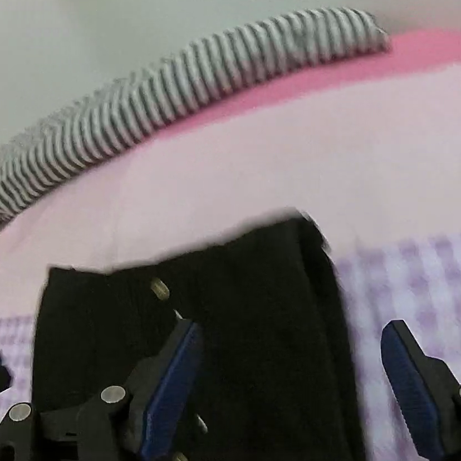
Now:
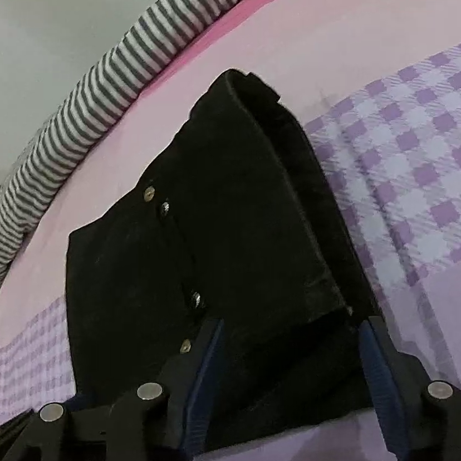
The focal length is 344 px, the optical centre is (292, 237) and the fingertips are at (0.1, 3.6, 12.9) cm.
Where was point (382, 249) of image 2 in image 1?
[380, 417]
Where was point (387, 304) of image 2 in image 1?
out of view
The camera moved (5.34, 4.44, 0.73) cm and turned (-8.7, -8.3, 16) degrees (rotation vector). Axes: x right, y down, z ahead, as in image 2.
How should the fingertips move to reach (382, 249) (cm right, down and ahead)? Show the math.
Match in image 1: (380, 417)
Lens distortion: too large to triangulate
Depth ≈ 16.8 cm
Right of the camera = (x - centre x) · depth / focal length = (382 - 292) · 16.8 / 344 = 4.4 cm
Down from the camera = (y - centre y) · depth / focal length = (249 - 237) · 16.8 / 344 = 0.6 cm
Offset = (right, down, depth) - fingertips = (4.4, 0.6, 16.8) - (0.1, 3.6, 12.9) = (4.3, -3.0, 3.9) cm
Between the fingers? no
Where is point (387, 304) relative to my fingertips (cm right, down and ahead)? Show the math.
Match in image 1: out of view, so can't triangulate
Depth ≈ 15.6 cm
Right of the camera ≈ 4.5 cm
Down from the camera ≈ 3.1 cm
Offset = (right, down, depth) - fingertips = (4.5, 3.1, 15.6) - (0.1, 3.6, 12.9) = (4.4, -0.5, 2.7) cm
Between the fingers? no
